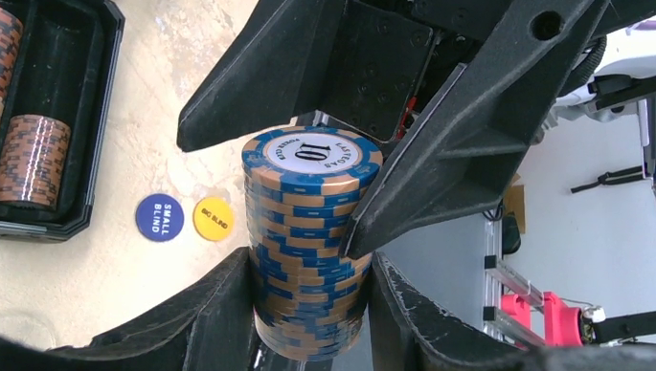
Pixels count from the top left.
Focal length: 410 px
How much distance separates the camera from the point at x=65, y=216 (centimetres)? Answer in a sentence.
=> Relative to the camera, the point at x=65, y=216 sits at a depth of 31.7 centimetres.
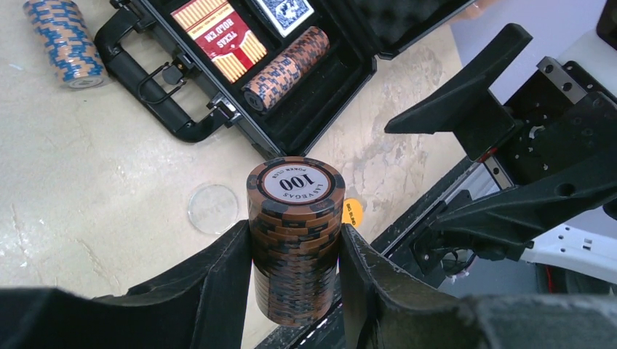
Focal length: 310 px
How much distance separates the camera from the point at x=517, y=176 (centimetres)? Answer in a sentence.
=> Relative to the camera, the point at x=517, y=176 sits at a depth of 25.7 centimetres.
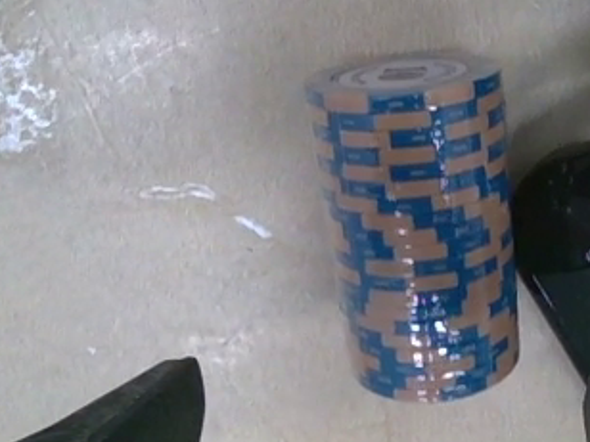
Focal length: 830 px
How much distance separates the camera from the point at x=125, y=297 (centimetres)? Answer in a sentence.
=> Relative to the camera, the point at x=125, y=297 sits at a depth of 21.6 centimetres.
